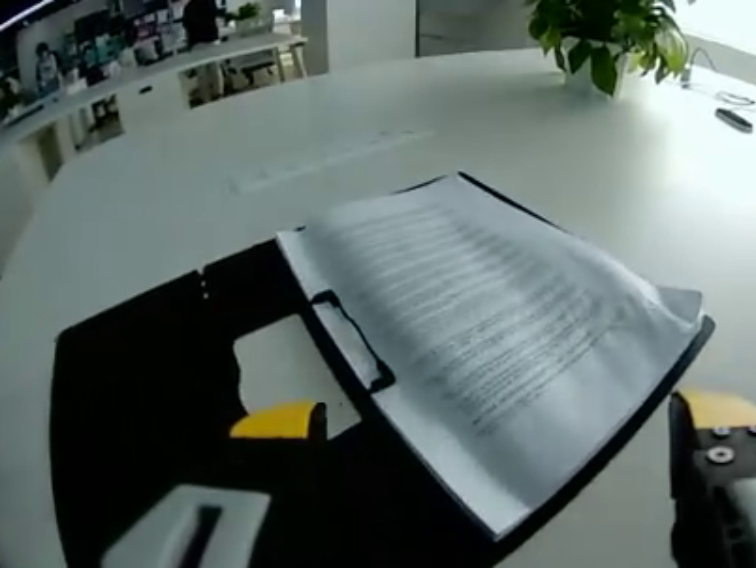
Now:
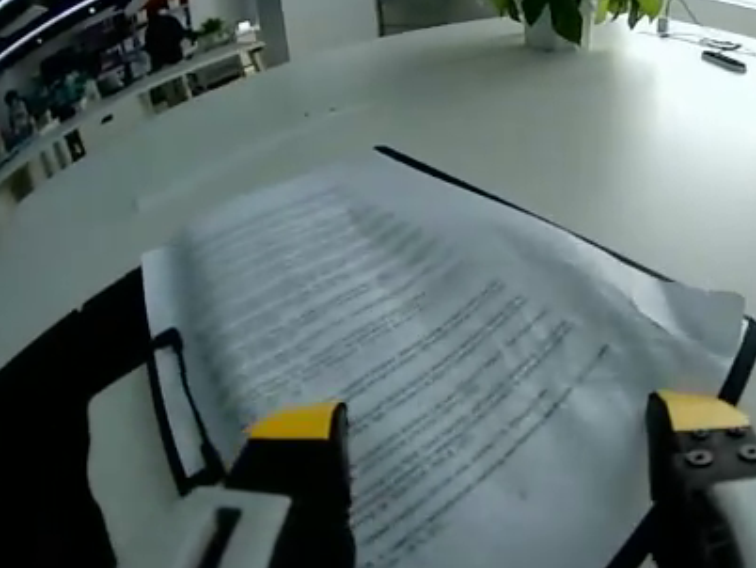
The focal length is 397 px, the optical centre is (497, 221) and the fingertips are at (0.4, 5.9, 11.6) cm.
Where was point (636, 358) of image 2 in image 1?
[639, 316]
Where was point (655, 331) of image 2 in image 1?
[651, 306]
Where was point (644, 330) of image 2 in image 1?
[645, 304]
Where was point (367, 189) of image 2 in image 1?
[462, 207]
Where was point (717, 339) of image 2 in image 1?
[686, 317]
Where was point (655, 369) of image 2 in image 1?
[651, 323]
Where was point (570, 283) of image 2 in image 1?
[605, 278]
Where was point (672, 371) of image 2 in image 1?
[661, 326]
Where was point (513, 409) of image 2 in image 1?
[573, 340]
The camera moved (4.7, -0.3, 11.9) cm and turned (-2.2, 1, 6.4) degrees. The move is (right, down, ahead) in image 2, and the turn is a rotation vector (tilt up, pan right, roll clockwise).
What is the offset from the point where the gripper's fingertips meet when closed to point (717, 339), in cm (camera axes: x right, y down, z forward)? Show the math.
Same point in image 1: (686, 317)
Lens distortion: too large to triangulate
Depth by eye ≈ 13.2 cm
Right of the camera ≈ 8.5 cm
Down from the camera ≈ 4.6 cm
From the fingertips = (right, down, depth) - fingertips = (8.5, 4.6, 13.2) - (0.4, 5.9, 11.6) = (8.1, -1.3, 1.6) cm
If I closed now, would that point be between the fingertips? no
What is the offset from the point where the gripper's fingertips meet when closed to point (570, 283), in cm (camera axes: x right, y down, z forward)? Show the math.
Same point in image 1: (605, 278)
Lens distortion: too large to triangulate
Depth by eye ≈ 17.0 cm
Right of the camera = (x - centre x) · depth / focal length = (570 - 497) · 17.0 / 397 = 3.1 cm
Down from the camera = (y - centre y) · depth / focal length = (283 - 221) · 17.0 / 397 = 2.7 cm
From the fingertips = (right, down, depth) - fingertips = (3.1, 2.7, 17.0) - (0.4, 5.9, 11.6) = (2.7, -3.2, 5.4) cm
If I closed now, would that point be between the fingertips? no
